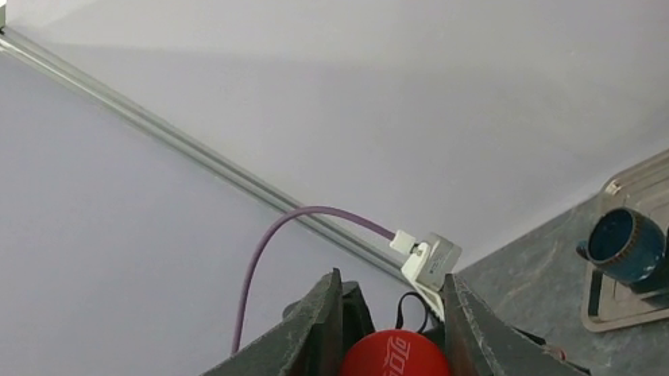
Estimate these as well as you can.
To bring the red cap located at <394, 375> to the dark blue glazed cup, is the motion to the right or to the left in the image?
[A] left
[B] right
[B]
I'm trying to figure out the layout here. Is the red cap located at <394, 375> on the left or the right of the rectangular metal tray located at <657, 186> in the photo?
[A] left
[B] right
[A]
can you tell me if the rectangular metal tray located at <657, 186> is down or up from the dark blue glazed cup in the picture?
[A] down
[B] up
[B]
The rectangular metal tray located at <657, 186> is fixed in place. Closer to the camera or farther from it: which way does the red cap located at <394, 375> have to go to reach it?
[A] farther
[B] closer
[A]
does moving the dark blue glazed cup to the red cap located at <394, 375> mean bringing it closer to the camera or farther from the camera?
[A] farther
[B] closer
[B]
